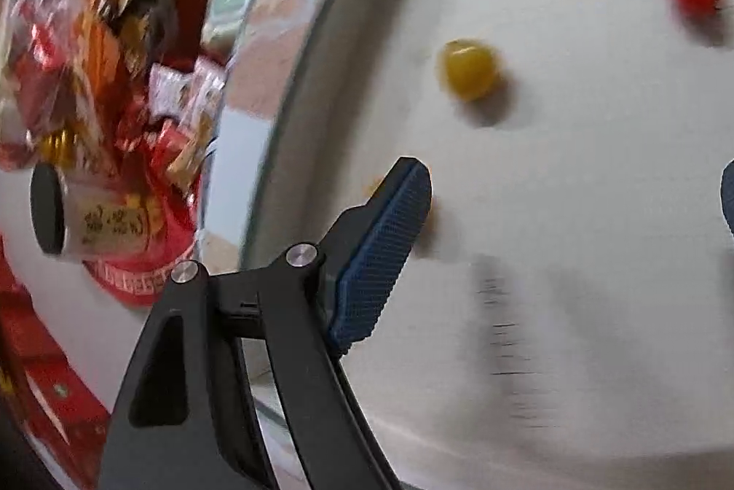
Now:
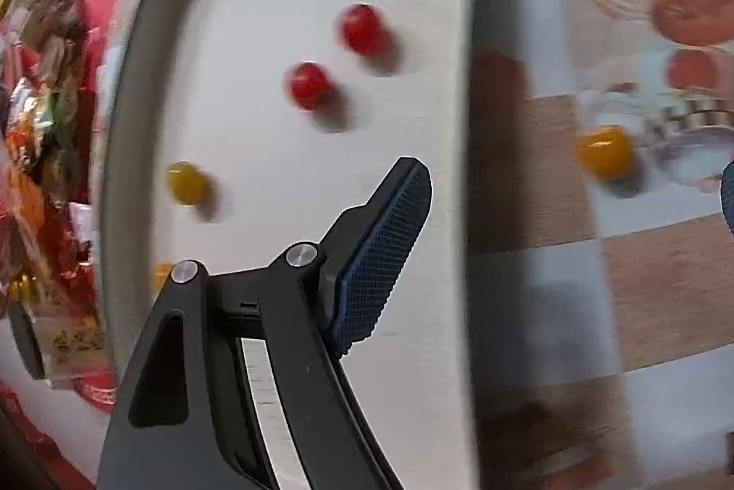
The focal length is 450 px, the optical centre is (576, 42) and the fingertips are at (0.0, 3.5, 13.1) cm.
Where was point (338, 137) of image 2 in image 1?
[720, 54]
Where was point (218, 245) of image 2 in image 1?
[502, 160]
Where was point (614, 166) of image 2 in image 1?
out of view
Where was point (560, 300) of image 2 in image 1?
out of view
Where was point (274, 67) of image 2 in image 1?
out of view
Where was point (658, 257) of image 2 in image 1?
out of view
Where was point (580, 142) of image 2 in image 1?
out of view
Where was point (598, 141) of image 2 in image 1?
out of view
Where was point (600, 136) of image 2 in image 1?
out of view
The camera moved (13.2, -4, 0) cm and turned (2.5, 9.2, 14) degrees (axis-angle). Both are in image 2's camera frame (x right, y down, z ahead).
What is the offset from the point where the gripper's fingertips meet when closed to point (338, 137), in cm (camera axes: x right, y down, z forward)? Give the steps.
Match in image 1: (720, 54)
Lens distortion: too large to triangulate
Depth by eye ≈ 17.7 cm
Right of the camera ≈ -10.6 cm
Down from the camera ≈ 4.2 cm
From the fingertips = (right, down, depth) − fingertips = (-10.6, 4.2, 17.7) − (0.0, 3.5, 13.1) = (-10.6, 0.7, 4.6) cm
Would the fingertips close on that exact spot? no
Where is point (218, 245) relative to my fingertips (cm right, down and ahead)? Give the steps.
Match in image 1: (502, 160)
Lens distortion: too large to triangulate
Depth by eye ≈ 14.9 cm
Right of the camera ≈ -17.3 cm
Down from the camera ≈ 9.8 cm
From the fingertips = (right, down, depth) − fingertips = (-17.3, 9.8, 14.9) − (0.0, 3.5, 13.1) = (-17.3, 6.3, 1.8) cm
Would the fingertips close on that exact spot? no
